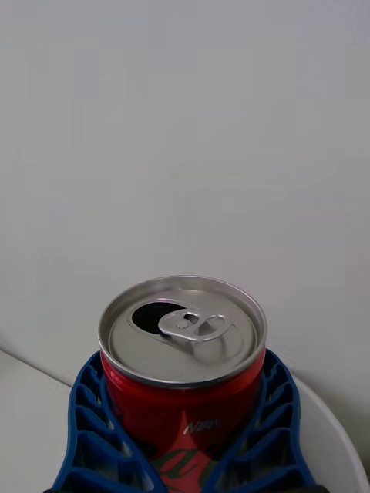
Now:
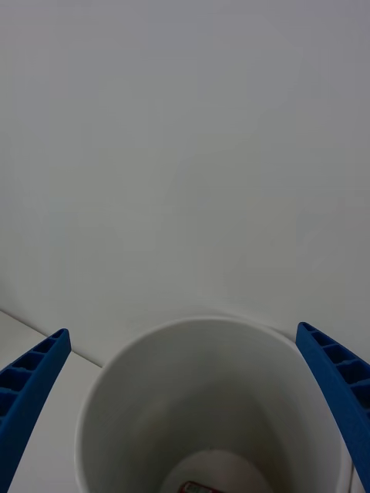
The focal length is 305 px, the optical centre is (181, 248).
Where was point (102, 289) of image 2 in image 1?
[91, 323]
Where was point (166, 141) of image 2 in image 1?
[152, 172]
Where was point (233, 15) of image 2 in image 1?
[221, 41]
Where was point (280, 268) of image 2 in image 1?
[283, 306]
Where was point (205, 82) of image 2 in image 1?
[193, 110]
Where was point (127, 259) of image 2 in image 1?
[116, 293]
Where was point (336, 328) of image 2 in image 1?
[346, 368]
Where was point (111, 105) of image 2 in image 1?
[91, 135]
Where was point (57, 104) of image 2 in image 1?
[33, 133]
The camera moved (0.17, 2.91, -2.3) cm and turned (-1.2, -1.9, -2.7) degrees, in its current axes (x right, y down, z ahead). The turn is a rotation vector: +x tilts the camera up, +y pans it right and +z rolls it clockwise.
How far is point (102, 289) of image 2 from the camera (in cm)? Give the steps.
Match in image 1: (91, 323)
Lens distortion: small
Without the rotation = (91, 323) rotated by (1.2, 1.9, 2.7) degrees = (99, 312)
Disparity in y = 312 − 289 = 23 px
Pixels from centre = 312 − 248 = 64 px
Depth = (focal length × move down − pixels from centre × move ahead) ÷ disparity = (305 × 2.91 − 64 × (-2.3)) ÷ 23 = (887.55 − (-147.2)) ÷ 23 = 1034.75 ÷ 23 = 45.0 cm
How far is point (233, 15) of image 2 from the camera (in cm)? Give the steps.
Match in image 1: (221, 41)
Lens distortion: too large to triangulate
Depth ≈ 21.5 cm
